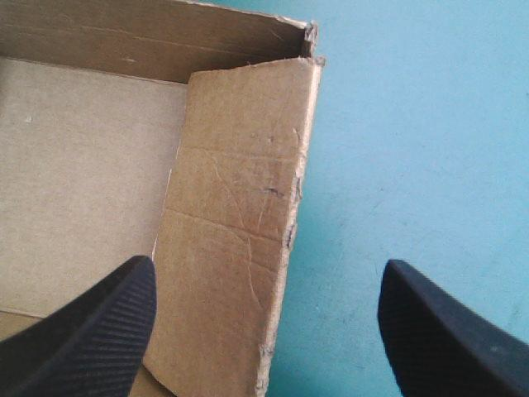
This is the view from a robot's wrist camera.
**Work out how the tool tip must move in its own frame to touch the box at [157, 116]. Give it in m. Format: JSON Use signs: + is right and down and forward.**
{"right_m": -0.077, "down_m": -0.013, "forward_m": 0.181}

